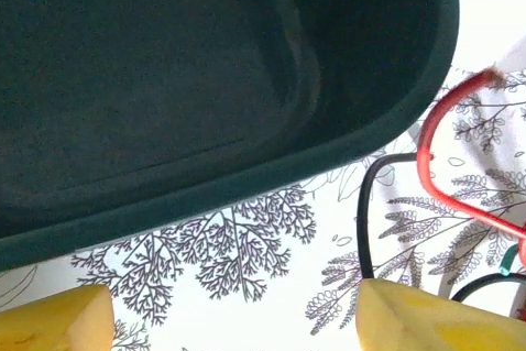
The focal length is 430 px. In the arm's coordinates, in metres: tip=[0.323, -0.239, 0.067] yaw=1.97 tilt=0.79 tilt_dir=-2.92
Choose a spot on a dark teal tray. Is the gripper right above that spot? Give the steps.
Dark teal tray: pixel (109, 63)
Spot straight below the gripper: (209, 299)
Gap right in the picture ≈ -0.037 m
Gap up in the picture ≈ 0.080 m
Picture right, in the arm's axes = (cos(yaw), sin(yaw)) = (cos(1.97), sin(1.97)) = (-0.389, 0.921)
Picture up, in the arm's axes = (-sin(yaw), cos(yaw)) = (-0.921, -0.389)
Move = gap right · picture right + gap up · picture up = -0.037 · (-0.389, 0.921) + 0.080 · (-0.921, -0.389) = (-0.059, -0.065) m
Target = tip + move = (0.323, -0.239) + (-0.059, -0.065) = (0.264, -0.304) m
Distance to move = √((-0.059)² + (-0.065)²) = 0.088 m
Lined up (within 0.02 m)? 0.088 ≥ 0.02, so no
